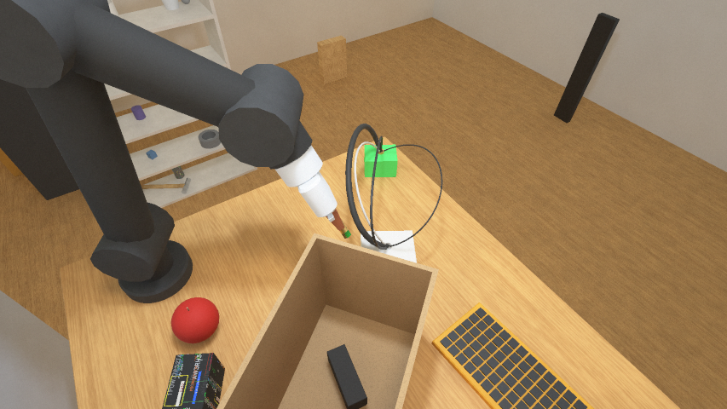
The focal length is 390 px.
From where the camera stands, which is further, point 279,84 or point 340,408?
point 340,408

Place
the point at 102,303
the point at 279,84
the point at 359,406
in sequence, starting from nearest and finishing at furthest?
the point at 279,84 → the point at 359,406 → the point at 102,303

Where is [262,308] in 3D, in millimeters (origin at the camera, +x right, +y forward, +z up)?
(-199, 762, -206)

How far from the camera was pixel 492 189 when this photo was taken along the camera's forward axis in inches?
90.94

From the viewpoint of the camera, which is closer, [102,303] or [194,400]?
[194,400]

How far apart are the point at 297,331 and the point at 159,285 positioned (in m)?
0.32

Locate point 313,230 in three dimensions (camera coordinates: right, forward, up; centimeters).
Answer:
(-11.7, 89.6, -6.0)

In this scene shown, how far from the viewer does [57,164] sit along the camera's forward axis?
2.13 m

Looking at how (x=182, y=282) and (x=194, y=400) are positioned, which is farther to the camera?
(x=182, y=282)

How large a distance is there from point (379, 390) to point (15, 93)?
7.292 ft

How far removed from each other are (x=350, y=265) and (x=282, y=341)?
0.508 ft

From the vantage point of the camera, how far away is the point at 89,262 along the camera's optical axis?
0.83 meters

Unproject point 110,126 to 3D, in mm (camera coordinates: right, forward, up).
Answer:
(-344, 523, 106)

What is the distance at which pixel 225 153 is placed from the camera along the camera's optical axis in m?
2.52

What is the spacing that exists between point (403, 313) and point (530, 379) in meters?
0.24

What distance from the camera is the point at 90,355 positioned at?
2.283 feet

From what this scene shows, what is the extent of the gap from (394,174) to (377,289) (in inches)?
16.63

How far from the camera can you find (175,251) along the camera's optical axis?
0.81 metres

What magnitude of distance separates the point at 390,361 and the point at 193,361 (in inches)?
13.11

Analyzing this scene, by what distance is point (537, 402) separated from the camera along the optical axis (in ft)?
2.09

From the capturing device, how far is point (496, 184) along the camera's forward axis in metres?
2.34

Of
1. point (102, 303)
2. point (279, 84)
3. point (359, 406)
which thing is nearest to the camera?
point (279, 84)

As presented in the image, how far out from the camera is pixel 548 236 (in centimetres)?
207.5
